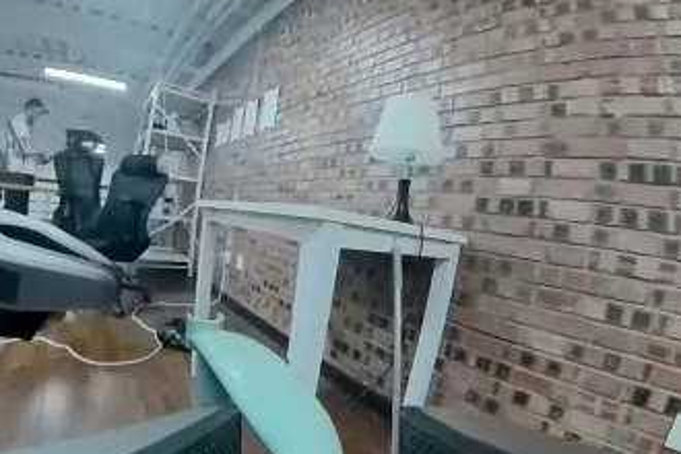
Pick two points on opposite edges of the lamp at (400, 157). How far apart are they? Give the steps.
True size ≈ 19.2 cm
Edges: (372, 157), (442, 157)
Apparent size = 442 − 372 = 70 px
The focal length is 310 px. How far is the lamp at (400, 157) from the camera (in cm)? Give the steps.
Distance from the camera = focal length × true size ÷ apparent size = 310 × 19.2 ÷ 70 = 85.0 cm
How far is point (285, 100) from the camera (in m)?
1.859
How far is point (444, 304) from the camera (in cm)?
92.7
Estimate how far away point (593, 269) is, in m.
0.659
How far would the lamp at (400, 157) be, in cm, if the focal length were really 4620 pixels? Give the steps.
Distance from the camera = focal length × true size ÷ apparent size = 4620 × 19.2 ÷ 70 = 1267.2 cm
